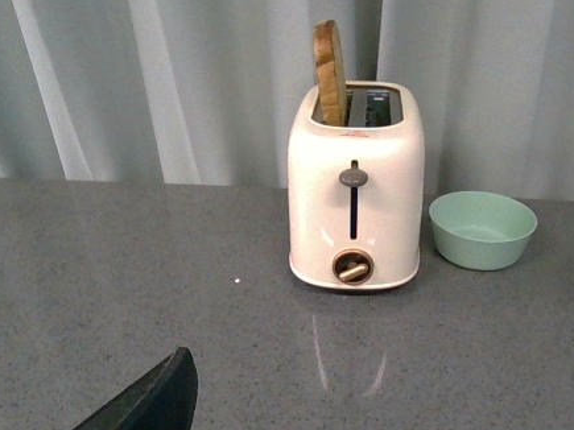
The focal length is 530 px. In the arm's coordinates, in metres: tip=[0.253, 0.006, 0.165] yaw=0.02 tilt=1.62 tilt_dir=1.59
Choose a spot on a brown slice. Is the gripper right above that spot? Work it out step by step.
Brown slice: pixel (326, 40)
Where the gripper would land: below the image
Error right in the image ~ -0.032 m
Error up in the image ~ 0.441 m
Image right, in the arm's axes = (cos(yaw), sin(yaw)) = (cos(0.02), sin(0.02)) = (1.000, 0.020)
Image up, in the arm's axes = (-sin(yaw), cos(yaw)) = (-0.020, 1.000)
Move = error right * image right + error up * image up = -0.032 * (1.000, 0.020) + 0.441 * (-0.020, 1.000) = (-0.041, 0.440) m
Target = tip + move = (0.253, 0.006) + (-0.041, 0.440) = (0.212, 0.446) m
Distance to move = sqrt((-0.041)**2 + 0.440**2) = 0.442 m
Lined up (within 0.02 m)? 0.442 >= 0.02, so no
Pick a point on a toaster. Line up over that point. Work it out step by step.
Toaster: pixel (352, 173)
Where the gripper would land: below the image
Error right in the image ~ -0.005 m
Error up in the image ~ 0.343 m
Image right, in the arm's axes = (cos(yaw), sin(yaw)) = (cos(0.02), sin(0.02)) = (1.000, 0.020)
Image up, in the arm's axes = (-sin(yaw), cos(yaw)) = (-0.020, 1.000)
Move = error right * image right + error up * image up = -0.005 * (1.000, 0.020) + 0.343 * (-0.020, 1.000) = (-0.012, 0.343) m
Target = tip + move = (0.253, 0.006) + (-0.012, 0.343) = (0.241, 0.349) m
Distance to move = sqrt((-0.012)**2 + 0.343**2) = 0.343 m
Lined up before moving (within 0.02 m)? 0.343 >= 0.02, so no
